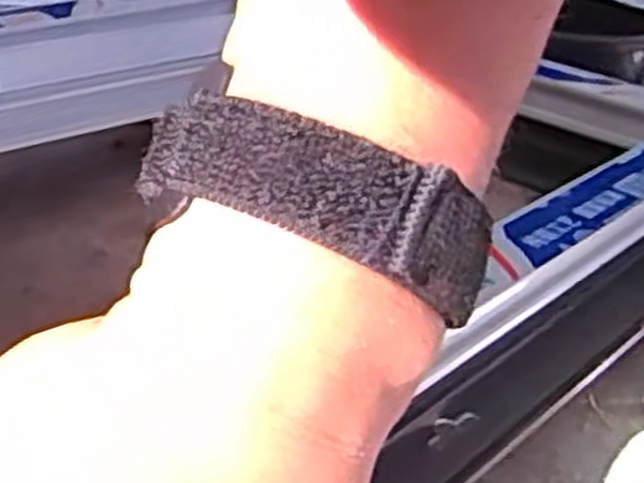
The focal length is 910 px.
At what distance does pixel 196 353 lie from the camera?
0.168m

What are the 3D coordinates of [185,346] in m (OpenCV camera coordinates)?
(-0.026, 0.020, 0.169)

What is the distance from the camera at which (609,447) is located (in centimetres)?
41.6

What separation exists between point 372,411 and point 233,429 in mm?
31

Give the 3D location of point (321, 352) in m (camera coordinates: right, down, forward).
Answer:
(-0.001, 0.020, 0.166)

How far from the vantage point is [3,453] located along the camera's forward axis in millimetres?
165

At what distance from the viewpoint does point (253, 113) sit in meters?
0.167

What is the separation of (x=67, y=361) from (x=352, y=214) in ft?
0.202

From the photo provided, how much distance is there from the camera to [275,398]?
0.162 metres

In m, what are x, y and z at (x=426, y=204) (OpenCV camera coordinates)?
(0.017, -0.006, 0.164)

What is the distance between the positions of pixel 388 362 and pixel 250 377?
2.8 cm

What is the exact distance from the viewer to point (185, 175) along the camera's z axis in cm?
17.4

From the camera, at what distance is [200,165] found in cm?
17.2

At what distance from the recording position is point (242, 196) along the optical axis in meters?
0.165

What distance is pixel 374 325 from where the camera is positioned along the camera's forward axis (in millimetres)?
171
